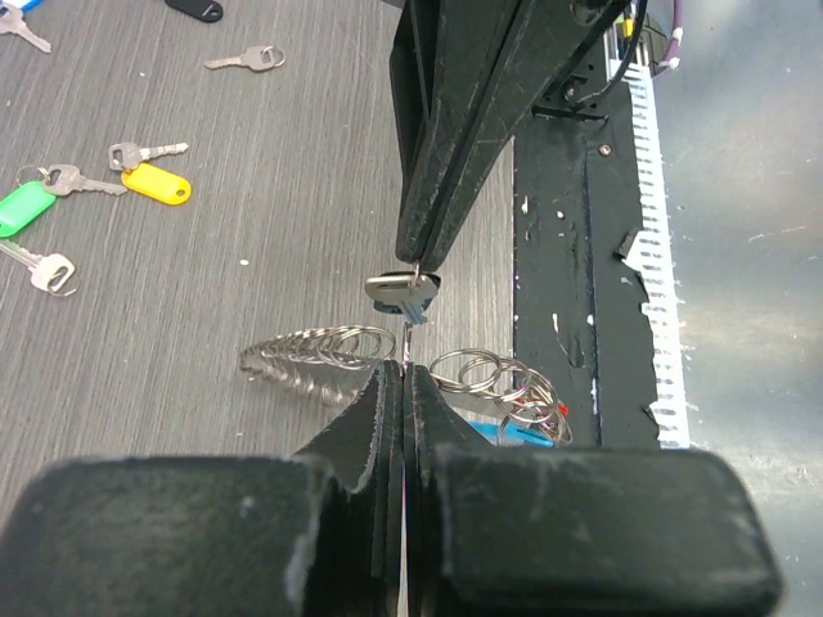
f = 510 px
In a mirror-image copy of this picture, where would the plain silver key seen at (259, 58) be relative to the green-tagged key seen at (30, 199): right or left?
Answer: Left
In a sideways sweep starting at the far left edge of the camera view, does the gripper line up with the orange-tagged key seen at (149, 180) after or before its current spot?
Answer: Before
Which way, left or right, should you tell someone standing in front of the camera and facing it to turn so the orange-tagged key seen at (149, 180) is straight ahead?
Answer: Right
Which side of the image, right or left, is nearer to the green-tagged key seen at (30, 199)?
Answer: Left
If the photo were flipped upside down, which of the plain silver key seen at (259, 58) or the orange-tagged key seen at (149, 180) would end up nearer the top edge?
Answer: The orange-tagged key
